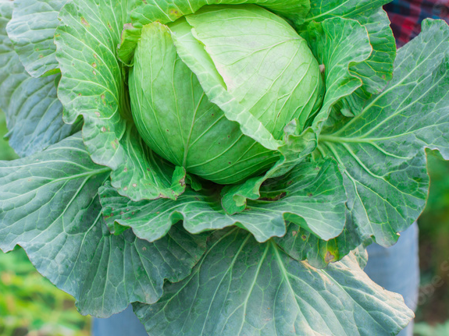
So how far is the outer green leaf at (268, 309) from the cabbage at (210, 132)? Measure in cm. Just the number. 16.2
